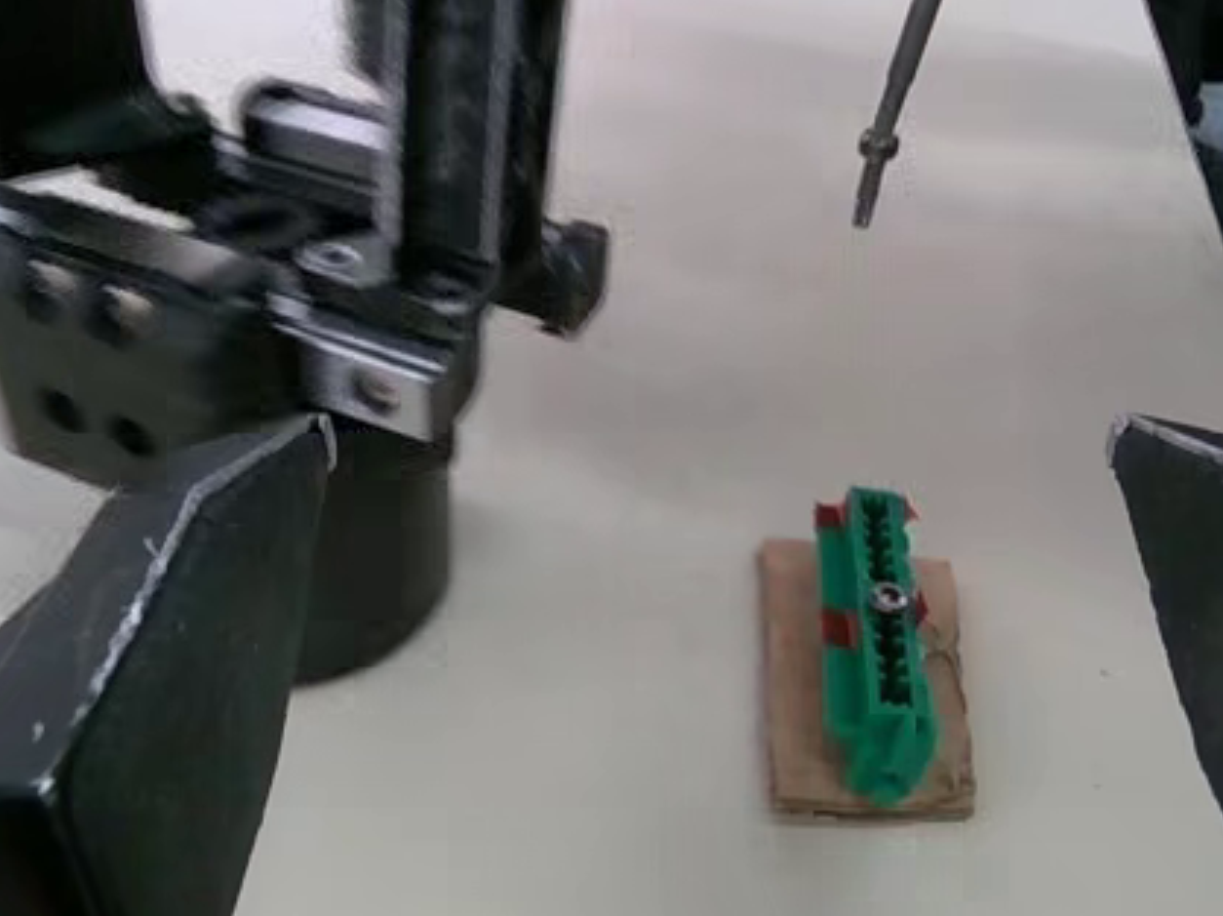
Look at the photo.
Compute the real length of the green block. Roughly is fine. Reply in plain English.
About 2 inches.
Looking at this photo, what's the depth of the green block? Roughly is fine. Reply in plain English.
Its depth is about 6 inches.
